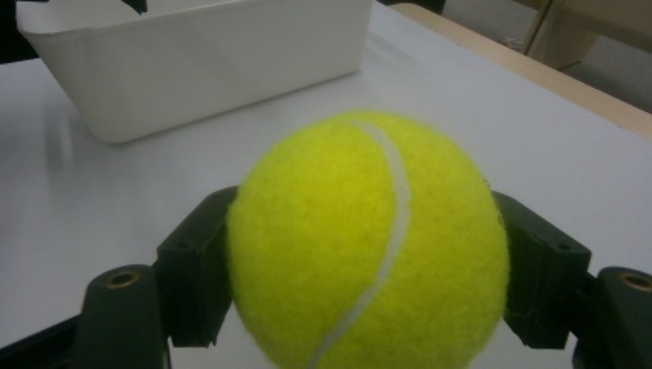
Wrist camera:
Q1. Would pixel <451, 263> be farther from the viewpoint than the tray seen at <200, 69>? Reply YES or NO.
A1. NO.

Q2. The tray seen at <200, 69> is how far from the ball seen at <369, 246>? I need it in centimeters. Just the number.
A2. 25.3

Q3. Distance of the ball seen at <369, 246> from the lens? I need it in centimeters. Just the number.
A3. 5.9

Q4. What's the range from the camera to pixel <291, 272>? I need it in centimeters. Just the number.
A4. 6.2

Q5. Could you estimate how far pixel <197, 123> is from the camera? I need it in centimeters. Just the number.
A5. 29.7

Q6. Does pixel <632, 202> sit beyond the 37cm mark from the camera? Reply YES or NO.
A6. NO.

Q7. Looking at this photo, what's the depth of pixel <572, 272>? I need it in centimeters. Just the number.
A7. 6.7

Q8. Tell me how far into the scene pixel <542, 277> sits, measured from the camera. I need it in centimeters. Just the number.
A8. 6.9

